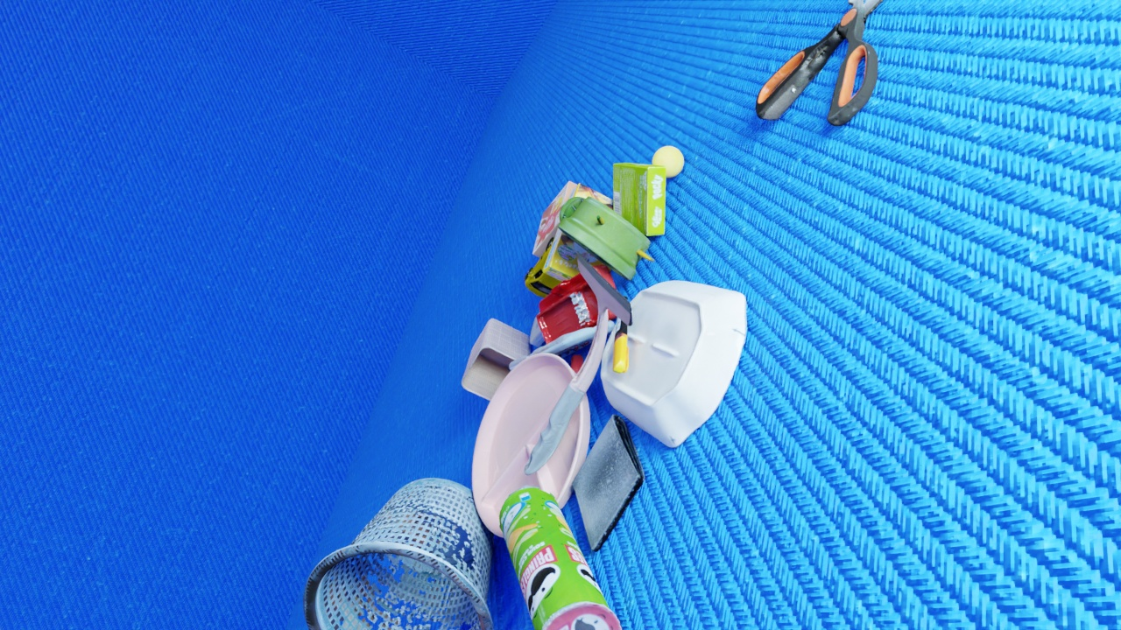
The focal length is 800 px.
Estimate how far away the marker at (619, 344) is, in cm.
86.2
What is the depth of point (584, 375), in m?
0.876
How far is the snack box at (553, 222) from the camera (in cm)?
113.4
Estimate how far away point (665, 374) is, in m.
0.801
